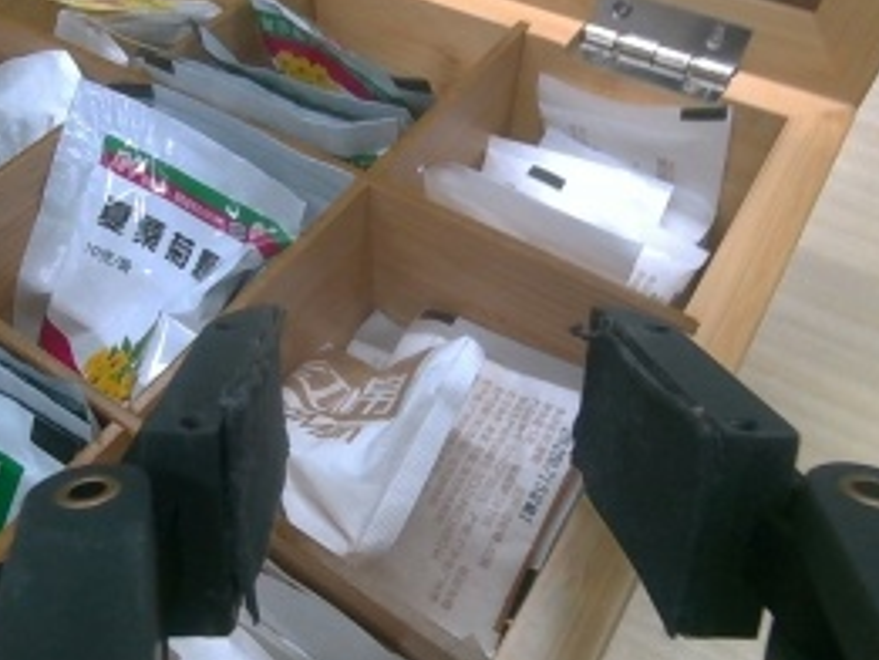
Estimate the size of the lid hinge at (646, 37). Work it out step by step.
Actual span: about 3.6 cm
Edges: (594, 20), (734, 67)
Span in pixels = sqrt((734 - 594)^2 + (67 - 20)^2) = 148 px
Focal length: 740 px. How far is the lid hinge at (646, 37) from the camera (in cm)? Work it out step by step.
Distance = focal length * actual span / span in pixels = 740 * 3.6 / 148 = 18.0 cm
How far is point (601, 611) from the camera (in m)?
0.101
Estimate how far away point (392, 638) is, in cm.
10.6
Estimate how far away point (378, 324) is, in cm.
18.2
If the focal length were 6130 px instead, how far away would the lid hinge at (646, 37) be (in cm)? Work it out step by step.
Distance = focal length * actual span / span in pixels = 6130 * 3.6 / 148 = 149.1 cm
